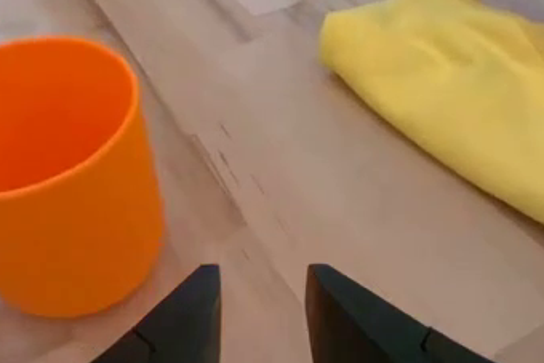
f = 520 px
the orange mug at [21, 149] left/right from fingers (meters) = left 0.098
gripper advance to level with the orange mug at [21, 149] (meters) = 0.123
